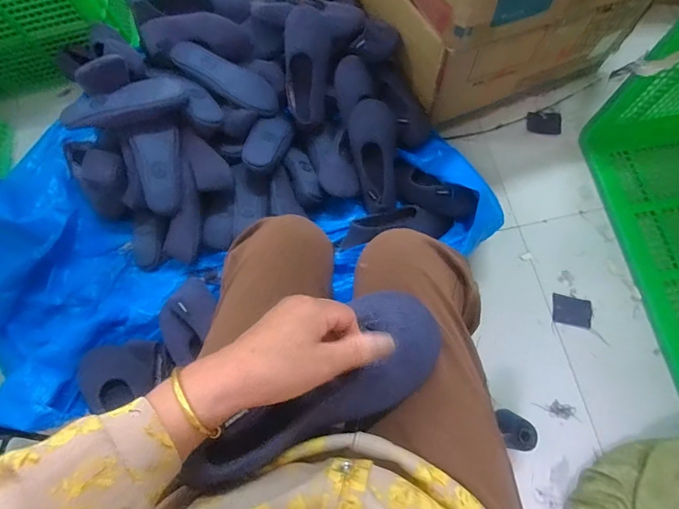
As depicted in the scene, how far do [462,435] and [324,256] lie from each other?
9.08 inches

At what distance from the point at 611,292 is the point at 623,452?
31.8cm

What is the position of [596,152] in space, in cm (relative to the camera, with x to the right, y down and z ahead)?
(61.0, -24.3, 92.0)

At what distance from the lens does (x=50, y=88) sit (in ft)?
3.553

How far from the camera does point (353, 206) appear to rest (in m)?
0.913

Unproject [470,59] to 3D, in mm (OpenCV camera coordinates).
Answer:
(260, -385, 767)

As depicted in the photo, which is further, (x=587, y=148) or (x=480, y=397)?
(x=587, y=148)

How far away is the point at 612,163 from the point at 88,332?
123.0 centimetres

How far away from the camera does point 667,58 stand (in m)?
0.706

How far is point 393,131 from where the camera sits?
84.6 centimetres

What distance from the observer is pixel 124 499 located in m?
0.222

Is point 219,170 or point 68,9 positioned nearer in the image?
point 219,170

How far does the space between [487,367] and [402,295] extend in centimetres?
60.5

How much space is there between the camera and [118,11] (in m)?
1.083

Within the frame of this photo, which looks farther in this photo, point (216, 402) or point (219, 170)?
point (219, 170)

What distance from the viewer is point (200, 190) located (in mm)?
827

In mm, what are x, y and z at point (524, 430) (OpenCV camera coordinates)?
(322, 306, 674)

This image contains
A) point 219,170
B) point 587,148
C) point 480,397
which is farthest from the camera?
point 587,148

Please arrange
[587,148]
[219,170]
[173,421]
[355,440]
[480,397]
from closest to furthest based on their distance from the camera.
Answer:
[173,421] < [355,440] < [480,397] < [219,170] < [587,148]

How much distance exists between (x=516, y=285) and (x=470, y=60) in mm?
490

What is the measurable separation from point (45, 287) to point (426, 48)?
3.220ft

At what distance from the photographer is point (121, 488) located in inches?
8.71

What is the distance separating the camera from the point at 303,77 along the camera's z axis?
873 millimetres
